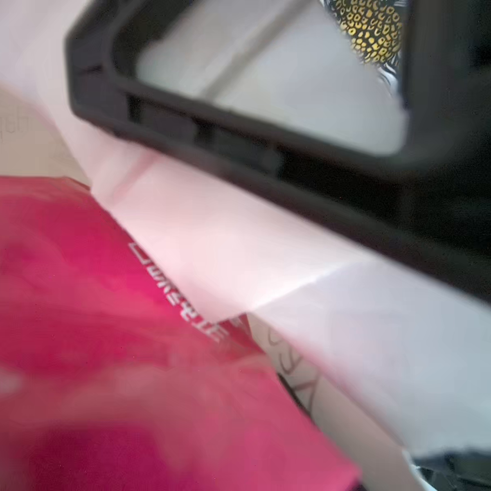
Relative to the jaws, the side-to-side position of the large pink packet is 9 mm left.
The photo places the large pink packet at a depth of 49 mm.
